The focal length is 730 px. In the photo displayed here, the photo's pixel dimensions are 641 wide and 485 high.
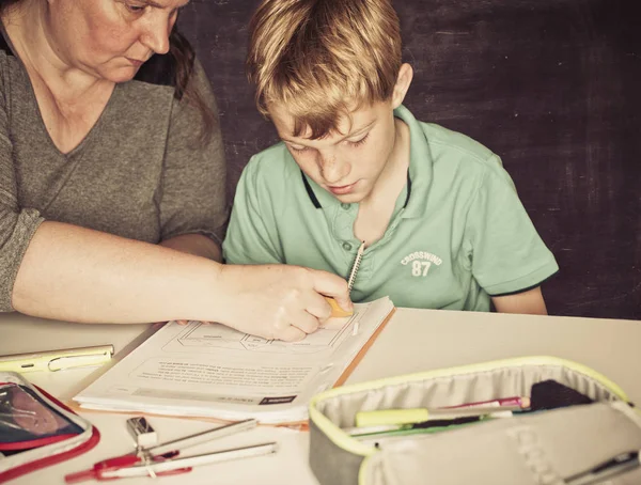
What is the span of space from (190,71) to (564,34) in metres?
0.91

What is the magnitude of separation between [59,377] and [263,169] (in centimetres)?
63

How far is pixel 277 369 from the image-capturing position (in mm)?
863

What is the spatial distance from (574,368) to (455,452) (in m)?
0.19

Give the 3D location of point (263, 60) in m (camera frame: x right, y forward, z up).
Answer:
(-0.09, 1.15, 0.29)

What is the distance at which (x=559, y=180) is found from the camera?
181 cm

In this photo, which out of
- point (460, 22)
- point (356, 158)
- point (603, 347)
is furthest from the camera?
point (460, 22)

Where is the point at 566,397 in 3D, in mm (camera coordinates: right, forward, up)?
(266, 789, -168)

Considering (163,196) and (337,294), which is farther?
(163,196)

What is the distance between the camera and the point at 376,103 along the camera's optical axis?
1.12m

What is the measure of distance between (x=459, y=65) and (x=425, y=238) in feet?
2.18

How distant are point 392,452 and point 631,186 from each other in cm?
144

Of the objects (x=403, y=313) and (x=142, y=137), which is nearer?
(x=403, y=313)

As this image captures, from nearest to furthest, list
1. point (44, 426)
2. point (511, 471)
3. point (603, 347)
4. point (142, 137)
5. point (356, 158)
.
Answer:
1. point (511, 471)
2. point (44, 426)
3. point (603, 347)
4. point (356, 158)
5. point (142, 137)

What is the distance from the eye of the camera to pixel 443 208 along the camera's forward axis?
1.29m

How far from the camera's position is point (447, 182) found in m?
1.29

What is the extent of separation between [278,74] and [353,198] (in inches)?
9.8

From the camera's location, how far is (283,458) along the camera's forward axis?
0.69 meters

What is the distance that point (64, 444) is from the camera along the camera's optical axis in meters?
0.71

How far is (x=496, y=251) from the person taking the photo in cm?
126

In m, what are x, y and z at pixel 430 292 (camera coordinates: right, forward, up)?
(0.20, 1.31, -0.09)

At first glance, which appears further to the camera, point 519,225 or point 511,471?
point 519,225

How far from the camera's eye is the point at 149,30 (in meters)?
1.14
